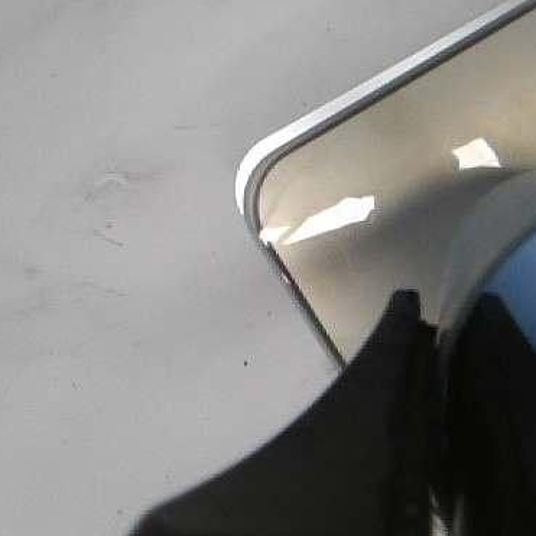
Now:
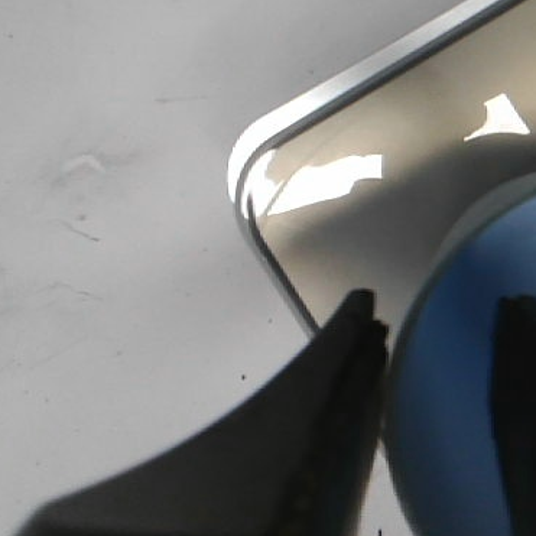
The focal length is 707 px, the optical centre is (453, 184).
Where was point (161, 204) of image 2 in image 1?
[177, 214]
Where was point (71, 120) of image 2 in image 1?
[103, 144]
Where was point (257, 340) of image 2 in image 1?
[257, 330]
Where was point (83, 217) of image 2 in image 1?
[110, 226]
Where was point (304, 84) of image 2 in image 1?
[298, 113]
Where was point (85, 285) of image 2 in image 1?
[111, 284]
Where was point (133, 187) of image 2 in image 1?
[154, 200]
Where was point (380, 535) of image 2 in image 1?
hidden
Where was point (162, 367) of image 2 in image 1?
[175, 354]
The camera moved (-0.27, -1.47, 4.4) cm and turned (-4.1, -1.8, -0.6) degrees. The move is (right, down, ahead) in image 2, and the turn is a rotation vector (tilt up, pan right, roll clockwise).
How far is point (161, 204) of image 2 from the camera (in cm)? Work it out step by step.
Same point in image 1: (177, 214)
Lens distortion: small
Corrected for the turn = (177, 214) rotated by (4.1, 1.8, 0.6) degrees = (202, 161)
Disparity in y = 161 − 204 = -43 px
Pixels from centre = 161 − 184 = -23 px
Depth = (focal length × move down − pixels from centre × move ahead) ÷ disparity = (707 × (-1.47) − (-23) × 4.4) ÷ (-43) = (-1039.29 − (-101.2)) ÷ (-43) = -938.09 ÷ (-43) = 21.8 cm
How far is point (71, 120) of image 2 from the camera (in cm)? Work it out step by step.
Same point in image 1: (103, 144)
Lens distortion: small
Corrected for the turn = (103, 144) rotated by (4.1, 1.8, 0.6) degrees = (129, 90)
Disparity in x = 129 − 71 = 58 px
Pixels from centre = 129 − 453 = -324 px
Depth = (focal length × move right − pixels from centre × move ahead) ÷ disparity = (707 × (-0.27) − (-324) × 4.4) ÷ 58 = (-190.89 − (-1425.6)) ÷ 58 = 1234.71 ÷ 58 = 21.3 cm
